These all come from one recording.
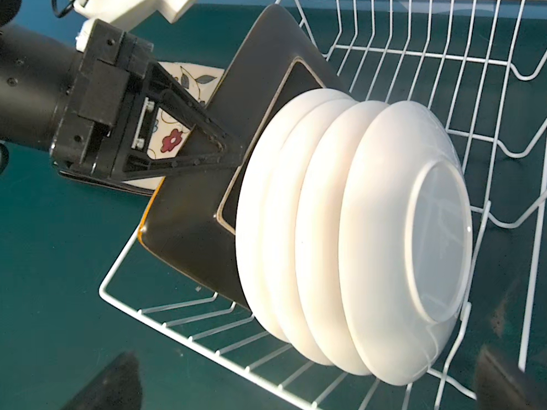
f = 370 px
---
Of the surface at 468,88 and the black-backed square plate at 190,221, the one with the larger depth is the surface at 468,88.
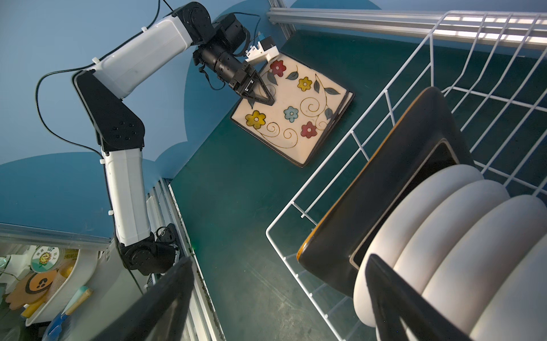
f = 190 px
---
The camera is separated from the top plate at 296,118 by eighteen inches.
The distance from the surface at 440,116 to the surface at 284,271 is fourteen inches.
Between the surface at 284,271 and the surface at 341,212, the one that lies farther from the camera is the surface at 284,271.
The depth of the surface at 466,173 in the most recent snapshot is seven inches.
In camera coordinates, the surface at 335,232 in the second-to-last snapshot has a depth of nine inches.
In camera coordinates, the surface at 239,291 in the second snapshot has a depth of sixteen inches.
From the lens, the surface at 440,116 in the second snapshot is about seven inches away.
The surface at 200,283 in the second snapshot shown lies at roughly eighteen inches from the camera.
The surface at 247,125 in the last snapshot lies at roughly nineteen inches from the camera.
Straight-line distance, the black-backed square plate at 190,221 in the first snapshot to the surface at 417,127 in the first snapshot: seven inches.
